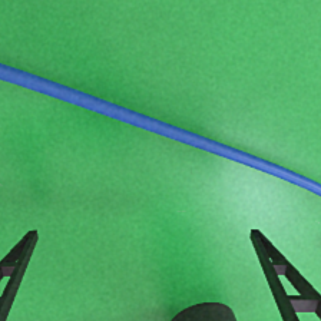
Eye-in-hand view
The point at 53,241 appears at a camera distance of 164 millimeters.
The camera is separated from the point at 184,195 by 164 millimeters.
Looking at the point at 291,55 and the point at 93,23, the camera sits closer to the point at 93,23.
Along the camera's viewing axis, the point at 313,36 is 131 millimeters out.
